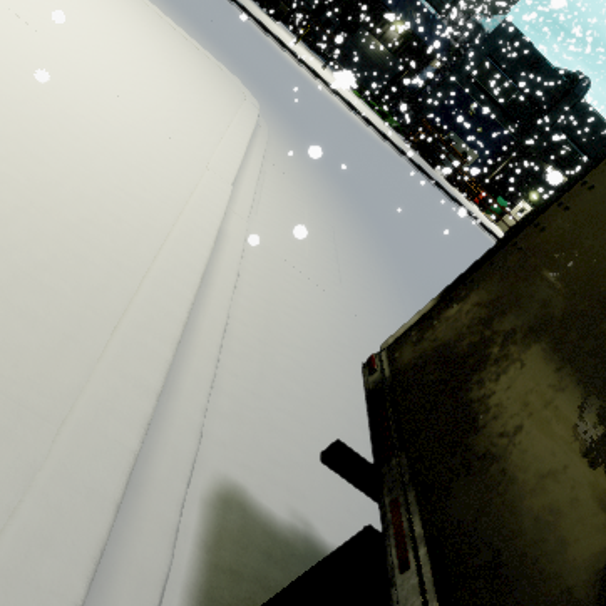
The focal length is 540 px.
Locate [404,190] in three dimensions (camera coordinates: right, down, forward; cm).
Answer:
(336, -385, 1767)

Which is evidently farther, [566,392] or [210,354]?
[210,354]

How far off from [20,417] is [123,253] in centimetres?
145

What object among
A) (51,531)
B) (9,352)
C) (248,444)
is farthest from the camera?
(248,444)

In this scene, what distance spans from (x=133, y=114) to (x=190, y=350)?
9.20 feet

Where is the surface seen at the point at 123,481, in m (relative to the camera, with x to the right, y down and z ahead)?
(-0.75, 0.72, 2.35)

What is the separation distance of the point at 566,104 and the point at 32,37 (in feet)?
127

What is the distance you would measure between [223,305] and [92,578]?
2440mm

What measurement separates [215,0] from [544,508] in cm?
2129

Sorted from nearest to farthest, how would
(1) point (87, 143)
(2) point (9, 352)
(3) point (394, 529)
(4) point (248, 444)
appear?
1. (3) point (394, 529)
2. (2) point (9, 352)
3. (4) point (248, 444)
4. (1) point (87, 143)

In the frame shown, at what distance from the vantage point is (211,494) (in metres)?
3.09

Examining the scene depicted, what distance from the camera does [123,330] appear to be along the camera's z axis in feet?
9.63

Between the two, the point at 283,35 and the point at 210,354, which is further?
the point at 283,35

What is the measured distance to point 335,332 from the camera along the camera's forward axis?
225 inches

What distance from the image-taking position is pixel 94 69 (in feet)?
16.8

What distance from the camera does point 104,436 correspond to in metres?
2.41

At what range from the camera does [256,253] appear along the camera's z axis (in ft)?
18.5

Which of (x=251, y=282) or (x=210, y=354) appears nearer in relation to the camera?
(x=210, y=354)

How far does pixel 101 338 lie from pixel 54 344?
0.89ft

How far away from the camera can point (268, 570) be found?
3.07 meters

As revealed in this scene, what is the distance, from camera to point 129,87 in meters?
5.50

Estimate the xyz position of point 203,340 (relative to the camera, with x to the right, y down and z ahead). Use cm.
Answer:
(-70, 24, 378)

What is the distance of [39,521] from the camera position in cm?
201
